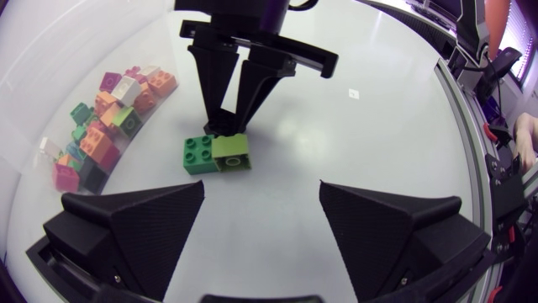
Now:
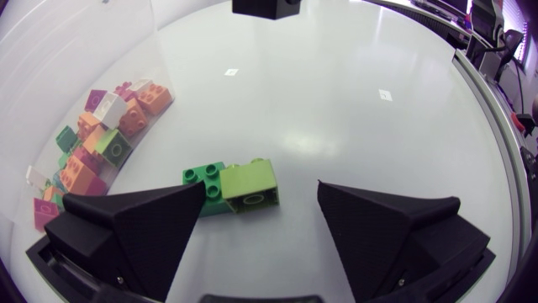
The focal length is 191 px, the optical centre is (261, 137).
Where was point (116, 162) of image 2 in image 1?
[129, 134]
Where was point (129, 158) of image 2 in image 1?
[140, 131]
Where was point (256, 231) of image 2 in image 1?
[236, 188]
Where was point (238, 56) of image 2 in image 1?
hidden
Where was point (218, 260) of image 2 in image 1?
[206, 208]
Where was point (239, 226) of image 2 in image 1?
[223, 184]
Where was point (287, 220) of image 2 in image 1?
[258, 182]
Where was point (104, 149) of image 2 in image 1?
[121, 122]
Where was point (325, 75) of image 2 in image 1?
[306, 73]
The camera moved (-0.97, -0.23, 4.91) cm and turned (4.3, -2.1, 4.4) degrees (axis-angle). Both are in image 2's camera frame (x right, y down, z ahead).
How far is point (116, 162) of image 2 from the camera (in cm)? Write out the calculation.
In image 1: (129, 134)
Lens distortion: too large to triangulate
Estimated depth ≈ 14.9 cm
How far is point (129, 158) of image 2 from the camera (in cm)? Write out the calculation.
In image 1: (140, 131)
Lens distortion: too large to triangulate
Estimated depth ≈ 16.8 cm
